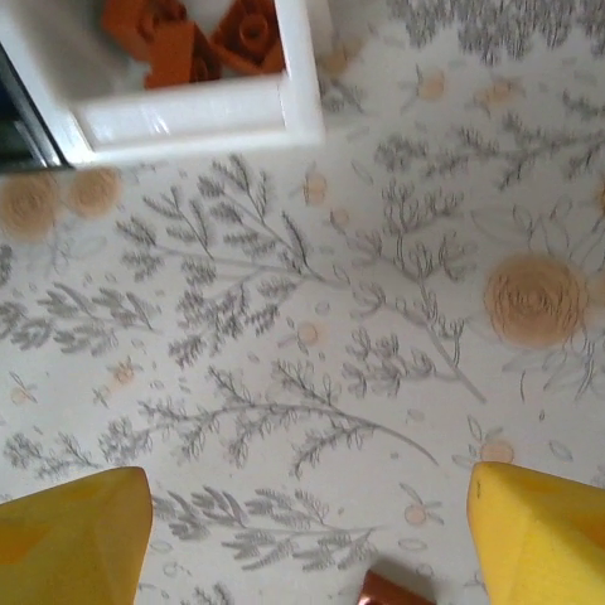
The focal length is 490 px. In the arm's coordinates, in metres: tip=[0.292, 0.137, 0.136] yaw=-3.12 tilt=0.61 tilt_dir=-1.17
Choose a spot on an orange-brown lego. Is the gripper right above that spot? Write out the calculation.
Orange-brown lego: pixel (183, 59)
Going straight down, the gripper lands at: (378, 418)
Offset right in the picture: about -0.075 m
Offset up in the picture: about 0.156 m
Picture right, in the arm's axes = (cos(yaw), sin(yaw)) = (cos(-3.12), sin(-3.12)) = (-1.000, -0.022)
Picture up, in the arm's axes = (-sin(yaw), cos(yaw)) = (0.022, -1.000)
Move = offset right * picture right + offset up * picture up = -0.075 * (-1.000, -0.022) + 0.156 * (0.022, -1.000) = (0.078, -0.154) m
Target = tip + move = (0.292, 0.137) + (0.078, -0.154) = (0.370, -0.017) m
Distance to move = sqrt(0.078^2 + (-0.154)^2) = 0.173 m
Lined up (within 0.02 m)? 0.173 >= 0.02, so no
